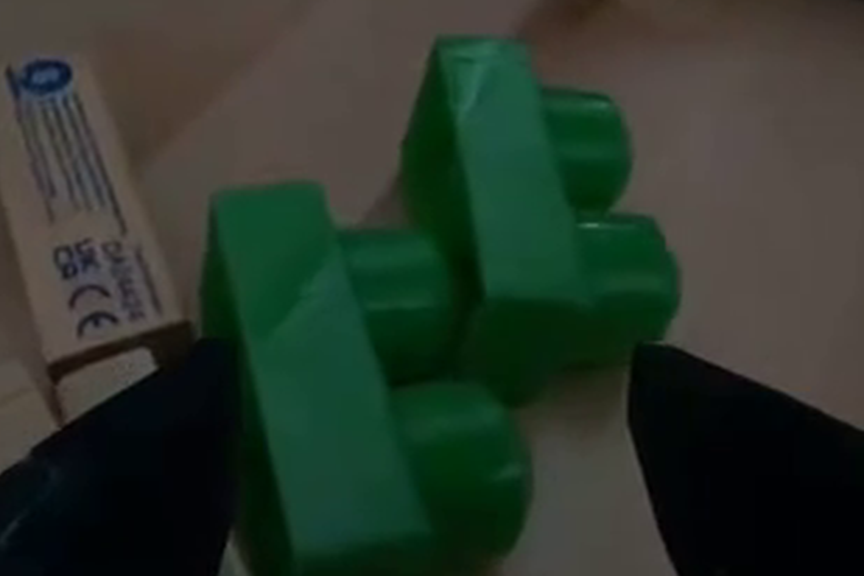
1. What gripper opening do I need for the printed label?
The printed label: about 2.5 centimetres.
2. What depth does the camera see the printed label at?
16.4 centimetres or so.
